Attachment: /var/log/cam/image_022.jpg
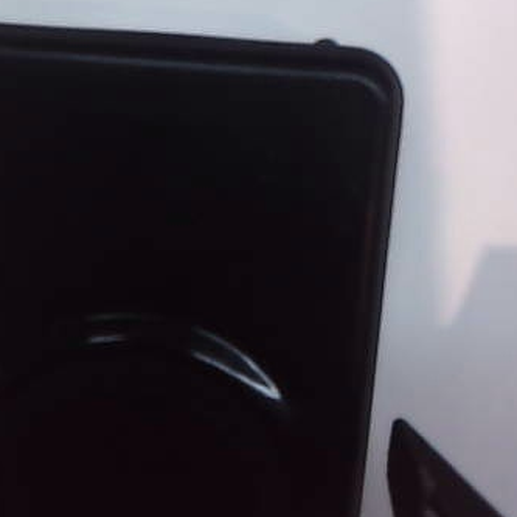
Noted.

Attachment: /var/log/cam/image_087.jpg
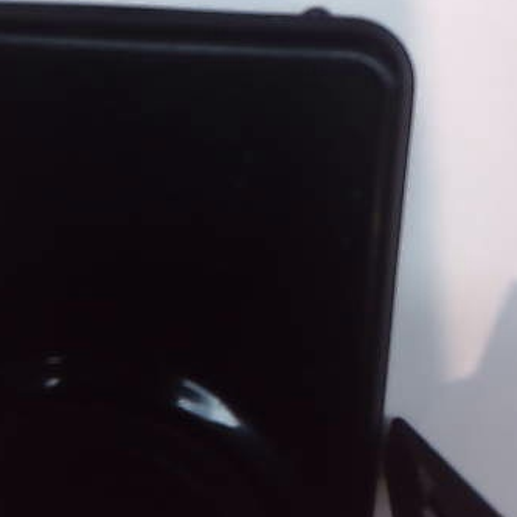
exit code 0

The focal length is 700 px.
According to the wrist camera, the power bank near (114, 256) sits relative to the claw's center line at 30 millimetres up.
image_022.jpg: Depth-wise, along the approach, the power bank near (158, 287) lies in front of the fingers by 14 millimetres.
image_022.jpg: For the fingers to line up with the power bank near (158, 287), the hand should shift 6 millimetres to the right.
